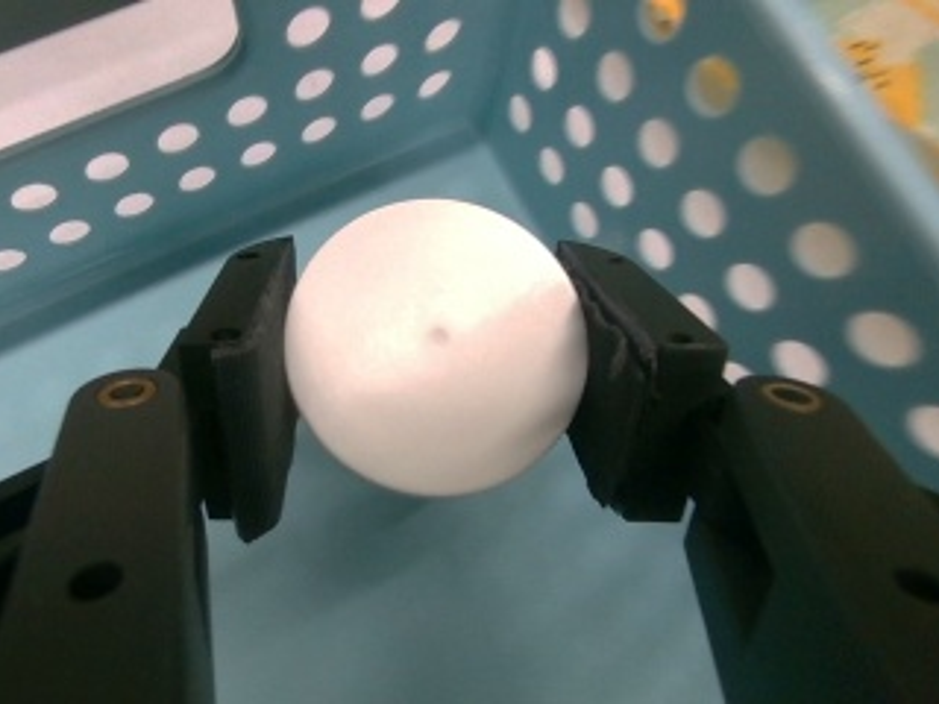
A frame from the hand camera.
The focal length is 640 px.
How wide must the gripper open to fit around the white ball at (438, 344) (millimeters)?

approximately 38 mm

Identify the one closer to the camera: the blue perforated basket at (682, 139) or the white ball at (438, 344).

the white ball

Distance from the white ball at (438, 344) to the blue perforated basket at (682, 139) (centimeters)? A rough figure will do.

approximately 7 cm

